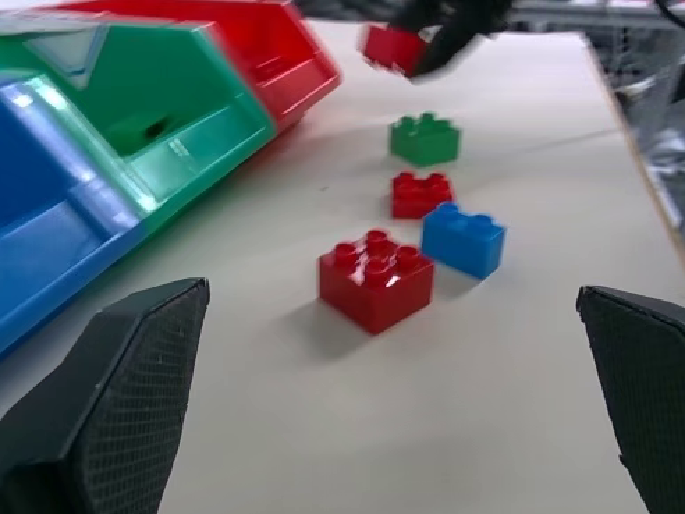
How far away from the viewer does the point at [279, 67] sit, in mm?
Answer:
About 367 mm
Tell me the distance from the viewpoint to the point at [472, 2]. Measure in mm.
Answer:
About 330 mm
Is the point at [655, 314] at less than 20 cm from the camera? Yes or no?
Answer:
Yes
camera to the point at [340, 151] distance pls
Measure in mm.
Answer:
About 366 mm
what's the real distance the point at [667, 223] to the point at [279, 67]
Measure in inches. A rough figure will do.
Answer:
About 10 in
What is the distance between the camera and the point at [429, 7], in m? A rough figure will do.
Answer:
About 0.36 m
